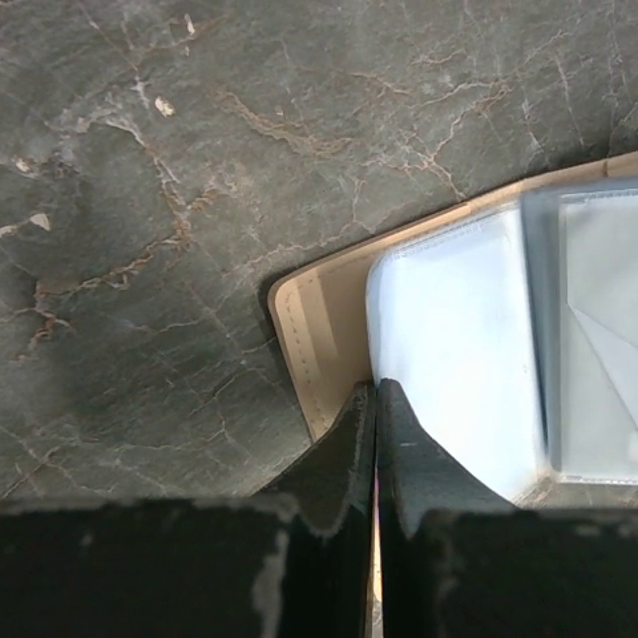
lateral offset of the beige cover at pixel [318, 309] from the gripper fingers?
1.4 centimeters left.

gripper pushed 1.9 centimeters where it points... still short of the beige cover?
Nope.

